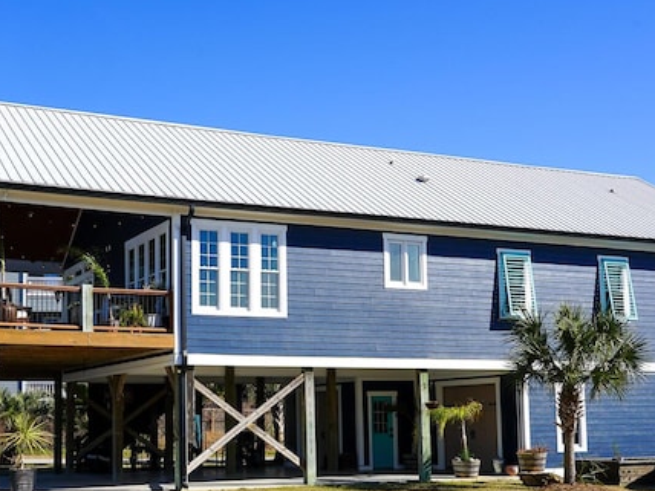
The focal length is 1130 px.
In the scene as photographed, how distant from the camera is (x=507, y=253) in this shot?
2638cm

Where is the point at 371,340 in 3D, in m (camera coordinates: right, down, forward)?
(0.95, 2.06, 24.36)

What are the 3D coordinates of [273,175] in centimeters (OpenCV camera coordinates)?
(-123, -160, 2557)

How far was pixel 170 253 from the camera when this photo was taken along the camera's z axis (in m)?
22.5

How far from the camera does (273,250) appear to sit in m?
23.5

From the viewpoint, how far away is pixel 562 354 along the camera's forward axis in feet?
75.5

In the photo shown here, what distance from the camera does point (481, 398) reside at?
28.1 metres

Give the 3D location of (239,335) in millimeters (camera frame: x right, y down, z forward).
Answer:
(-1781, 1828, 22792)

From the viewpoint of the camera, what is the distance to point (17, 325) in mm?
21179

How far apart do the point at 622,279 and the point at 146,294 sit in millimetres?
12326

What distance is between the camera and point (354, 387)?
3029cm

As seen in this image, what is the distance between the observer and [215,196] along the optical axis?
75.1 feet

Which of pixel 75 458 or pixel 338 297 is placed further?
pixel 75 458

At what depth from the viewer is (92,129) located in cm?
2573

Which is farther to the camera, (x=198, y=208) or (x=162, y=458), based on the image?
(x=162, y=458)

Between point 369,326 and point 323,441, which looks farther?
point 323,441

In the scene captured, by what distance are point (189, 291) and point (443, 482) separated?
278 inches

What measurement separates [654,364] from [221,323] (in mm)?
11631

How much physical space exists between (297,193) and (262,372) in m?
4.59

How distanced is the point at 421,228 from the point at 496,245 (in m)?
2.22

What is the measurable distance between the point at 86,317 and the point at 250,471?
894 cm
